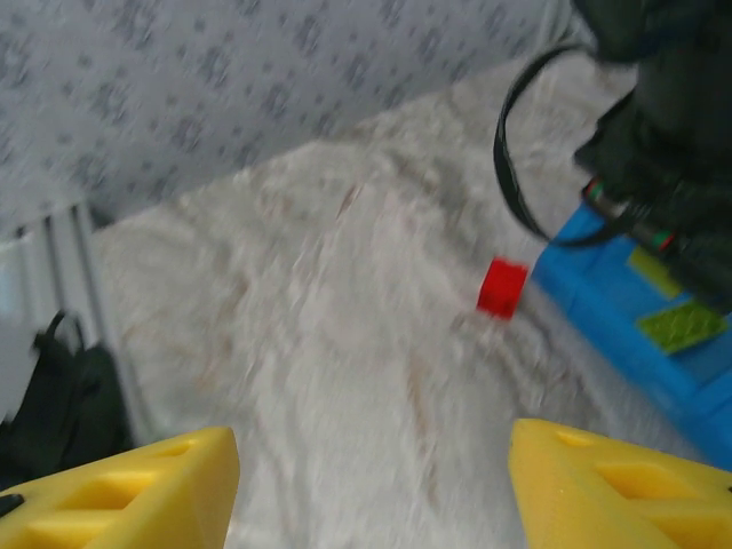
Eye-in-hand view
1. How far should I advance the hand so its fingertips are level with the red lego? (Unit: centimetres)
Roughly 26.9 centimetres.
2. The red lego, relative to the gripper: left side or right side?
Right.
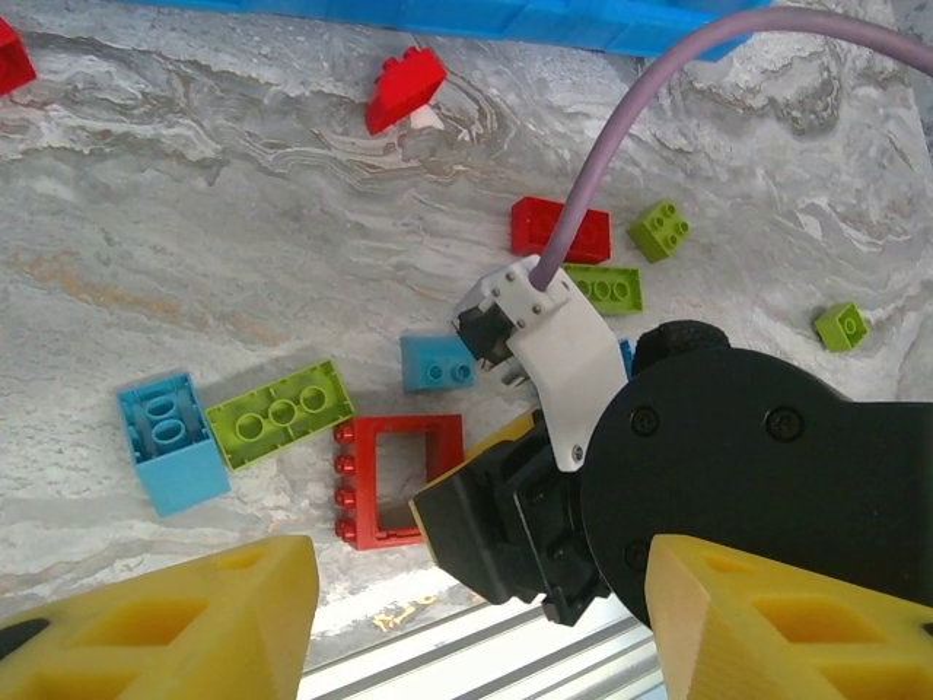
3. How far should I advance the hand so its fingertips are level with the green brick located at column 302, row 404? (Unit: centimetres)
Roughly 17.0 centimetres.
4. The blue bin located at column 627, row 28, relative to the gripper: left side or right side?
Right.
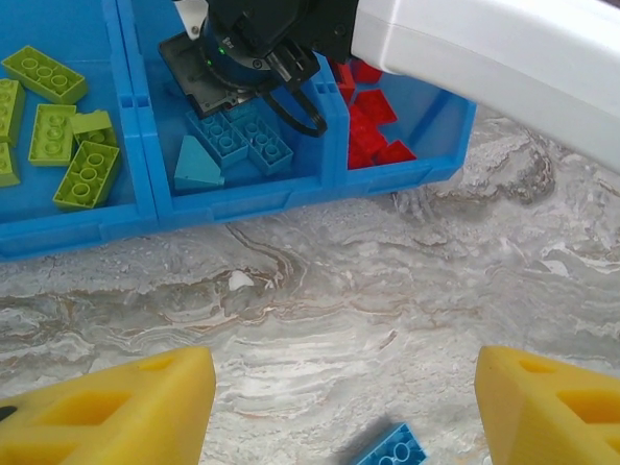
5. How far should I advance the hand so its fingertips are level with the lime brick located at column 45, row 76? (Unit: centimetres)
Roughly 32.8 centimetres.
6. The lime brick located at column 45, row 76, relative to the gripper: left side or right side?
Left.
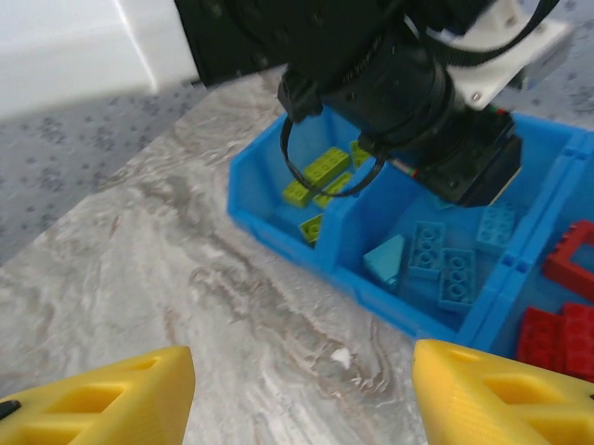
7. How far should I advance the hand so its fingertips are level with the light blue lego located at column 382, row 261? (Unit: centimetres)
Roughly 26.4 centimetres.
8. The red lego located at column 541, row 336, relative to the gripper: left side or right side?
Right.
